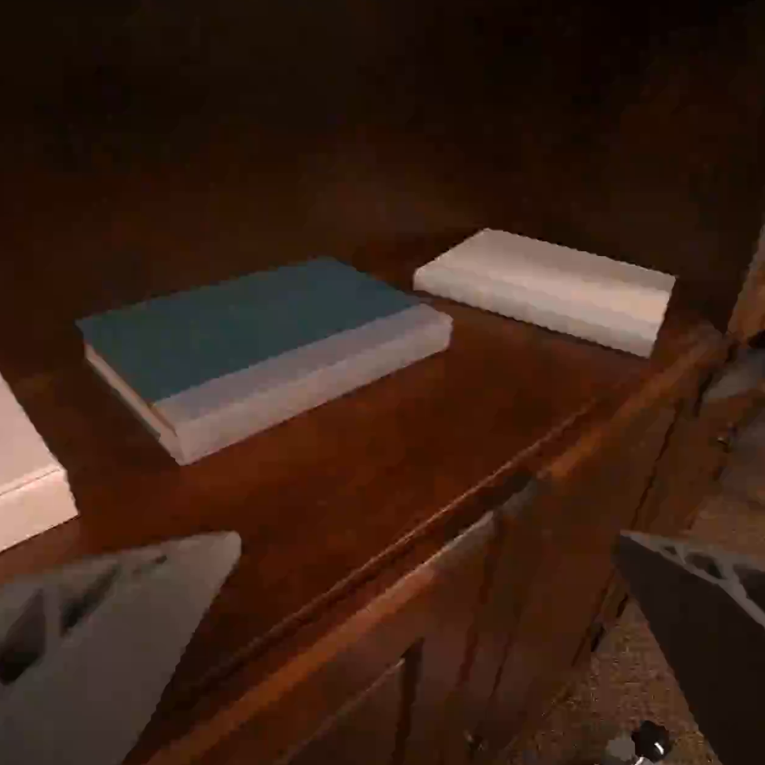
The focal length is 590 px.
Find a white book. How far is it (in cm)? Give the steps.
Position in the image: (525, 279)
Opposite edges: (442, 254), (662, 317)
Size in pixels = sqrt((662 - 442)**2 + (317 - 254)**2) = 229 px
Physical size ~ 23.6 cm
Distance = focal length * physical size / size in pixels = 590 * 23.6 / 229 = 60.8 cm
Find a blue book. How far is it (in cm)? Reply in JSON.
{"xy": [215, 363], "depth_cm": 39.1}
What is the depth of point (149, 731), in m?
0.220
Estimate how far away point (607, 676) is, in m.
1.082
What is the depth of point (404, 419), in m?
0.412
